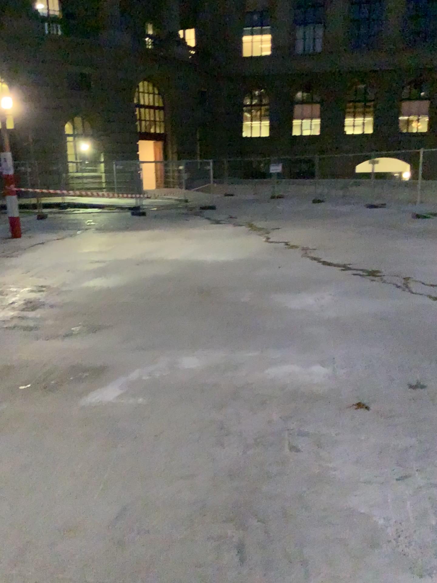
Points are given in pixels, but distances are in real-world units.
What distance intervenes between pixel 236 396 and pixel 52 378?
1.38 m

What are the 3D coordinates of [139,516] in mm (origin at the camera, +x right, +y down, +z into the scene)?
(-340, 1000, 2078)

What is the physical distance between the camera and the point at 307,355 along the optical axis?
396 centimetres

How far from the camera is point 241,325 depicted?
4.70 metres

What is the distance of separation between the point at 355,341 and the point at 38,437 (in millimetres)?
2730

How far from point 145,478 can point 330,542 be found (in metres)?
0.91

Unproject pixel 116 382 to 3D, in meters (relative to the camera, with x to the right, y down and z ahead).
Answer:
(-0.73, 0.70, 3.47)

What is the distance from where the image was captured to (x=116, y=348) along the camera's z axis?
413 centimetres

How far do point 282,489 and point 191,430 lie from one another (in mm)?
724

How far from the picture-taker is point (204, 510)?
83.2 inches

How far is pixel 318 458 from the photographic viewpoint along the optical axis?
8.22 feet

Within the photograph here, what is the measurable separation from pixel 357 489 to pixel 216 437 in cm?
82

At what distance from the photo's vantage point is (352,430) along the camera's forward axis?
2.77 metres

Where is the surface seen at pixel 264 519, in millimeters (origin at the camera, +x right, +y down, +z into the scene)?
(198, 1000, 2057)

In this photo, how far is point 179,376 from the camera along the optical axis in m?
3.59

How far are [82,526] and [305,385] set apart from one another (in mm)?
1847

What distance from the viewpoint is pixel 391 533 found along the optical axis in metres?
1.98

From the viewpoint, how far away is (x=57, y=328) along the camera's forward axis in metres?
4.66
